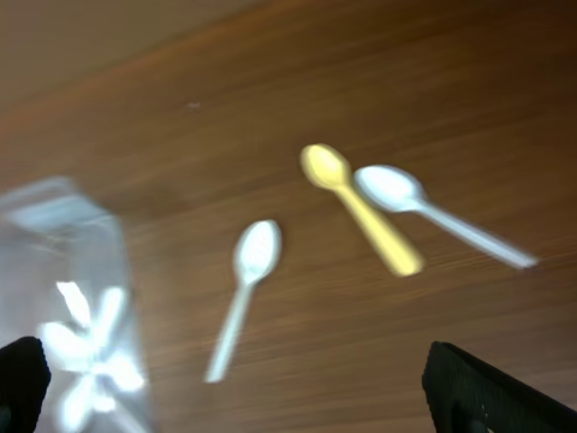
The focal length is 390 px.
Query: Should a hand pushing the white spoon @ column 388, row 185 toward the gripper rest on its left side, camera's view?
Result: no
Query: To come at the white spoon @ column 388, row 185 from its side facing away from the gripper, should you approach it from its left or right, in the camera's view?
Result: right
